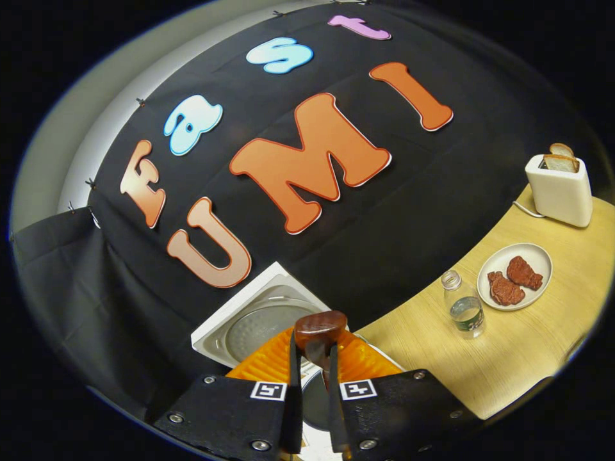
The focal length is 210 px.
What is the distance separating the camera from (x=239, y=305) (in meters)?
0.257

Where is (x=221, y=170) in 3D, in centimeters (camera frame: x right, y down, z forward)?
(-25.6, -20.2, 54.7)

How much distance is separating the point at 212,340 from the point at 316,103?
2.151ft

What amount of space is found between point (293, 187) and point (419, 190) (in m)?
0.356

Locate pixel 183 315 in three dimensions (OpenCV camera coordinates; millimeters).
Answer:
(-565, 434, 729)

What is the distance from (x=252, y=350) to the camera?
27.5 cm

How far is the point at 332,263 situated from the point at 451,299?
37.7 centimetres

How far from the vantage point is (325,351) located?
88 mm

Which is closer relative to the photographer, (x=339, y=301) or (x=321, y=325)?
(x=321, y=325)

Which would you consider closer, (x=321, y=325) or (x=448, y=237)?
(x=321, y=325)

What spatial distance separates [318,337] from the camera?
0.085 meters

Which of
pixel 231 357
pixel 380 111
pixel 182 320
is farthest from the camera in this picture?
pixel 182 320

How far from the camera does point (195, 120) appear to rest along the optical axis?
1.675 ft

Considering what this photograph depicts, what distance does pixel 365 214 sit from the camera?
1.781 feet

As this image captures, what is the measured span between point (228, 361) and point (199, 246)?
474 millimetres

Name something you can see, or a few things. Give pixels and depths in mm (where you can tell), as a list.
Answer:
- white toaster [562,189]
- clear bottle [463,308]
- plate [533,253]
- raised lid [255,320]: 271 mm

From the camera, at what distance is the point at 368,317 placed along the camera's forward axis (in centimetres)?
63.4

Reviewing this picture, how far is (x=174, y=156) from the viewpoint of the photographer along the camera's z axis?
1.799 feet
